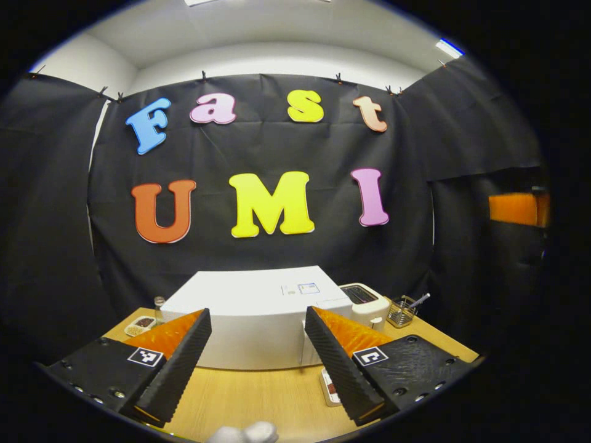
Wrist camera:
the small dish located at (141, 324) or the spot at pixel (325, 262) in front:
small dish located at (141, 324)
nearest to cam (the white microwave located at (252, 314)|the spot at pixel (199, 82)):
white microwave located at (252, 314)
the spot at pixel (327, 331) vs the spot at pixel (281, 183) nearer camera:
spot at pixel (327, 331)
point-to-point distance the white microwave located at (252, 314)–the small dish located at (141, 324) (m):
0.512
the spot at pixel (104, 252) camera distance (m):
0.558
the spot at pixel (351, 178) distance from lens (m):
0.865
distance from camera to the spot at pixel (358, 267) (m):
0.846
